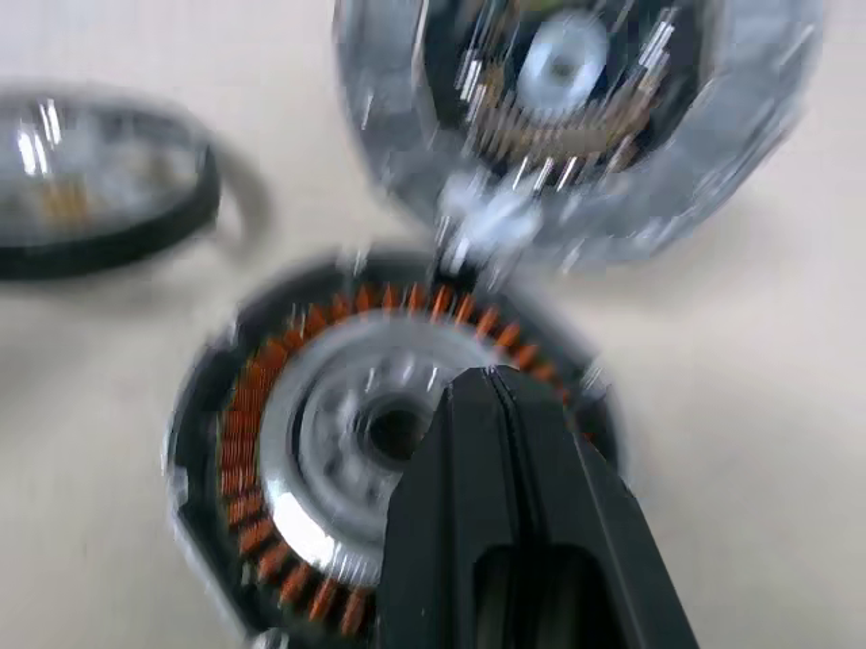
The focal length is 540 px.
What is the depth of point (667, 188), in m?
0.12
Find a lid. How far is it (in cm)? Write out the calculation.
Position in the image: (639, 108)
Opposite edges: (359, 135), (784, 135)
Span in the image = 784 - 359 = 425 px
Actual span ≈ 9.0 cm
Depth = focal length · actual span / span in the image = 540 · 9.0 / 425 = 11.4 cm
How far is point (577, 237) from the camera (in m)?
0.13
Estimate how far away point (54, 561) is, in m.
0.12
